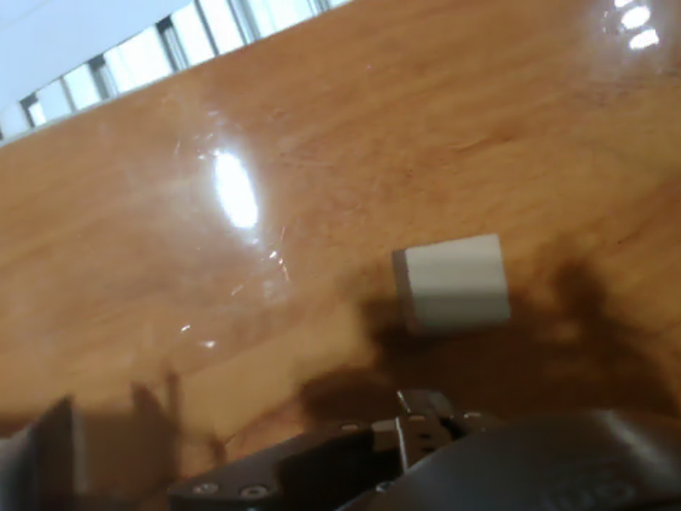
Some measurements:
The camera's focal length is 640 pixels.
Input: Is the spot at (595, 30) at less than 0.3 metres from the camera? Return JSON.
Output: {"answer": false}
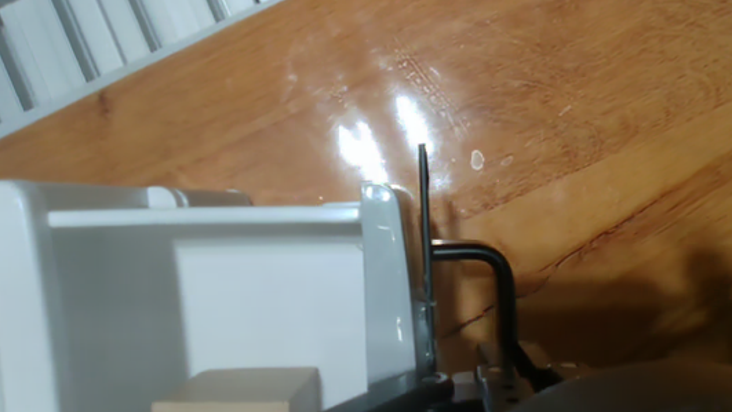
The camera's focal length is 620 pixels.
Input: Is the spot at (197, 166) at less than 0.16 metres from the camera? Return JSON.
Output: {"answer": false}
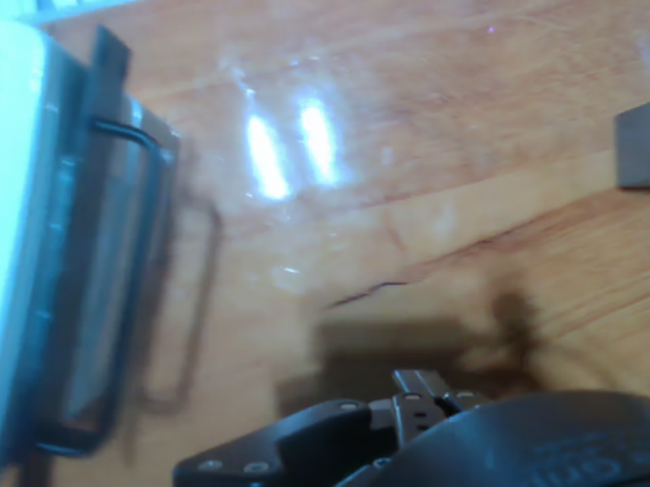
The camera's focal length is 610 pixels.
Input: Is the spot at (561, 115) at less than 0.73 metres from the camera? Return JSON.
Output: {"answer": true}
